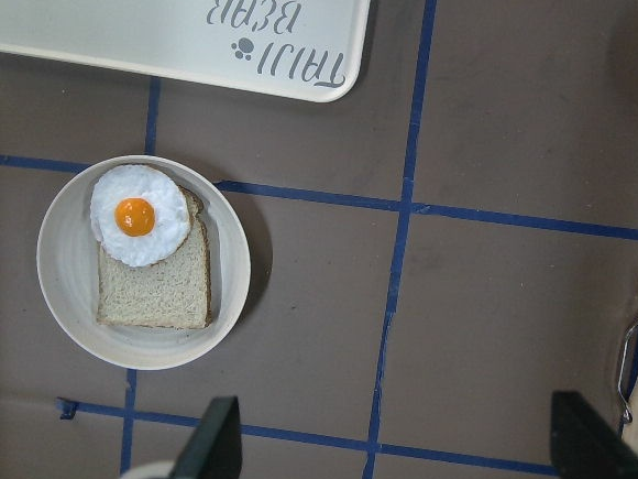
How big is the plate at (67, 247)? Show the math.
True size ~ 20.2 cm
Edge pixels: (143, 155), (143, 369)
Size in the image = 369 - 155 = 214 px
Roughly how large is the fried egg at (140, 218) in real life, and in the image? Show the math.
True size ~ 9.3 cm
Edge pixels: (115, 167), (161, 259)
Size in the image = sqrt((161 - 115)**2 + (259 - 167)**2) = 103 px
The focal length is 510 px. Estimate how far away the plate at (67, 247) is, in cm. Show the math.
Depth = focal length * true size / size in the image = 510 * 20.2 / 214 = 48.1 cm
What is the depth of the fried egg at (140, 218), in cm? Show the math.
Depth = focal length * true size / size in the image = 510 * 9.3 / 103 = 46.0 cm
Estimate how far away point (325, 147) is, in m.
0.477
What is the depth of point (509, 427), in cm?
49.7
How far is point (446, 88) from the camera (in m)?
0.466
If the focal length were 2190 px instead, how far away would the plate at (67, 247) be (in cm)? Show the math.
Depth = focal length * true size / size in the image = 2190 * 20.2 / 214 = 206.7 cm
